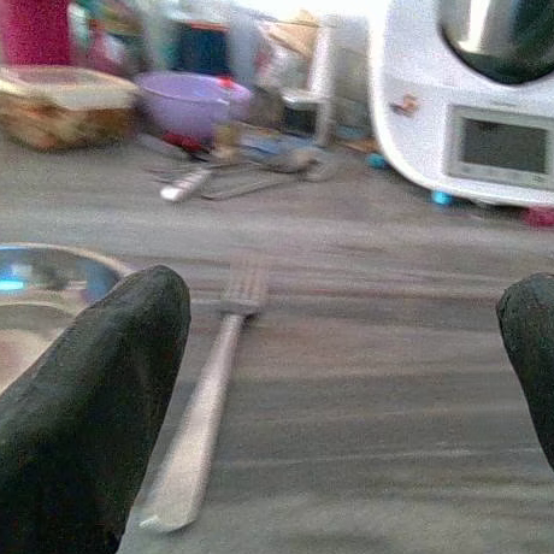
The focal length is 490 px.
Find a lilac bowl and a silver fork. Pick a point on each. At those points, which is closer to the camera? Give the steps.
Lilac bowl: at (184, 104), depth ~ 55.5 cm
Silver fork: at (175, 499), depth ~ 17.1 cm
Depths: 17.1 < 55.5
Closer to the camera: silver fork
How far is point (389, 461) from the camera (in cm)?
19.7
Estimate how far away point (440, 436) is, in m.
0.21
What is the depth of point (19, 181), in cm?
42.5
